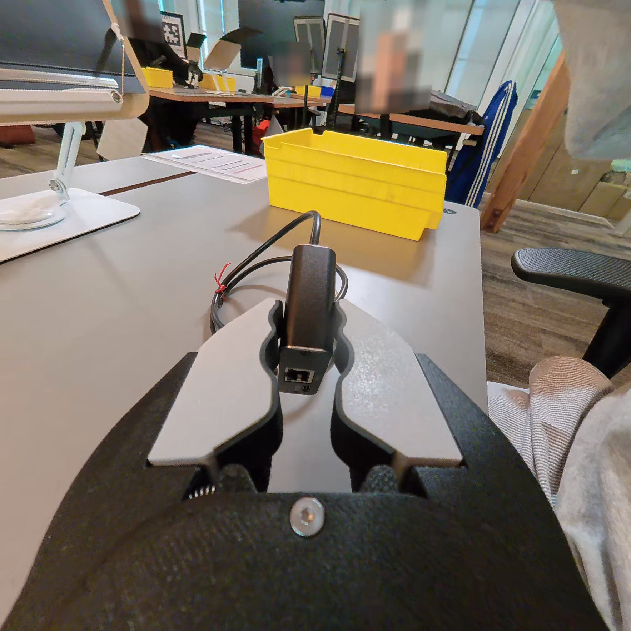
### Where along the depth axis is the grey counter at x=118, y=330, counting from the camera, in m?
0.243 m

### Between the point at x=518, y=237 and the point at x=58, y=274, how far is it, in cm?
331.0 cm

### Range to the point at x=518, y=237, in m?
2.714 m

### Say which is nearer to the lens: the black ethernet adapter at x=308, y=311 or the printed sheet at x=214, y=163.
the black ethernet adapter

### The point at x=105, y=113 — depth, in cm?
33.5 cm

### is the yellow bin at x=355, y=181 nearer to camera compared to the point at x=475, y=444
no

